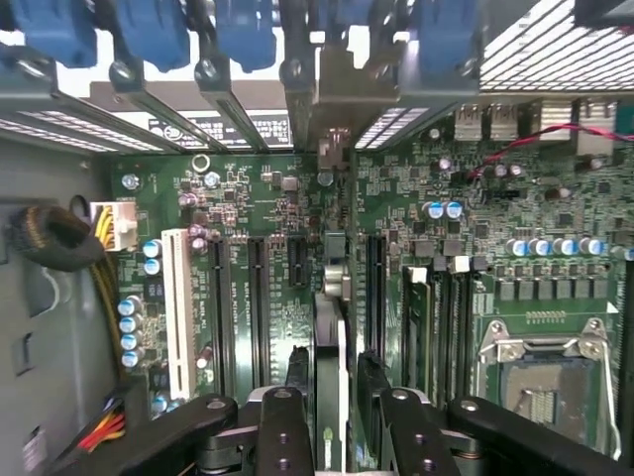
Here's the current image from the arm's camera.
Give the depth of the surface at 369,137 relative to the camera. Answer in cm. Roughly is fine. 16
I'd like the distance from the camera to the surface at 326,82. Answer in cm. Roughly is fine. 9
Depth reading at the green motherboard near 259,197? Answer in cm. Roughly is fine. 20
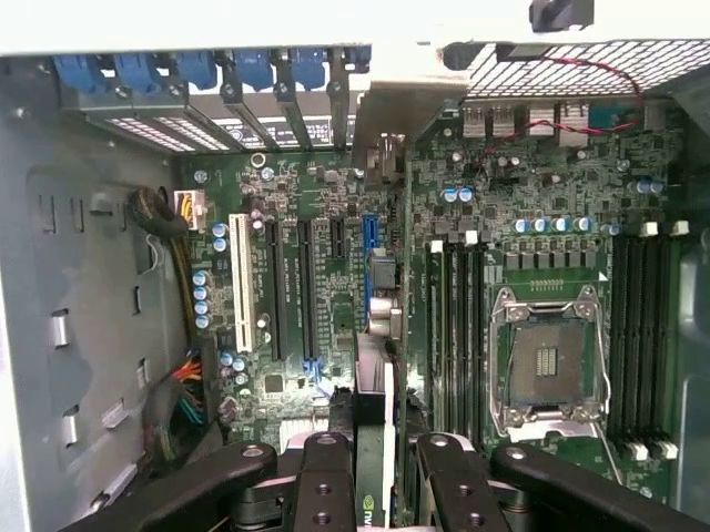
Give the depth of the open processor socket near 548,361 relative to the camera. Answer in cm. Roughly is fine. 29
I'd like the distance from the camera to the surface at 634,31. Answer in cm. Roughly is fine. 13
Depth reading at the gpu near 373,437? Answer in cm. Roughly is fine. 13
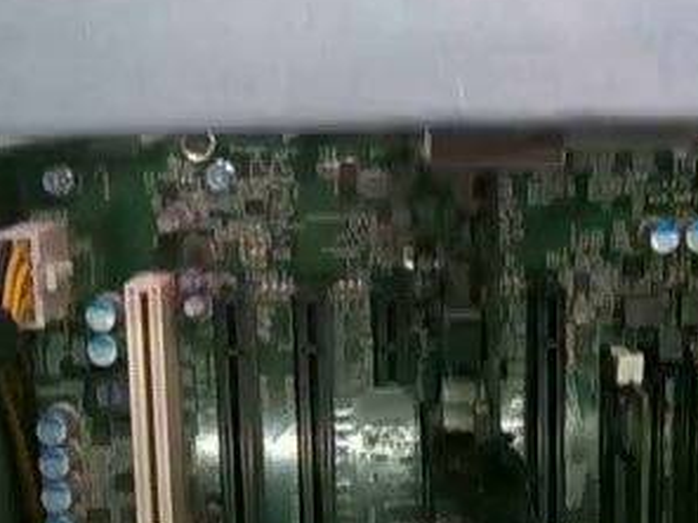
Give the depth of the motherboard near 456,316 relative to the camera. Answer in cm. Roughly is fine. 24
I'd like the distance from the camera to the surface at 626,45. Answer in cm. Roughly is fine. 9
Depth reading at the surface at 1,413? Answer in cm. Roughly is fine. 25
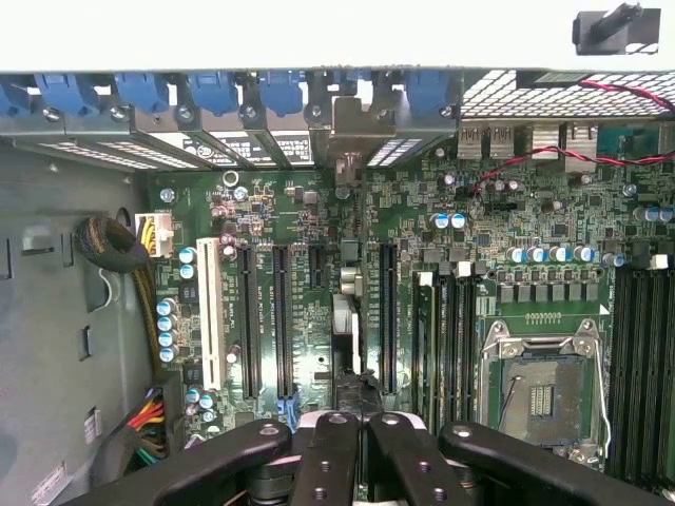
Give the depth of the motherboard near 316,274 relative to the camera. Answer in cm. Roughly is fine. 24
I'd like the distance from the camera to the surface at 168,155. Answer in cm. Roughly is fine. 18
Depth reading at the surface at 375,47? Answer in cm. Roughly is fine. 9
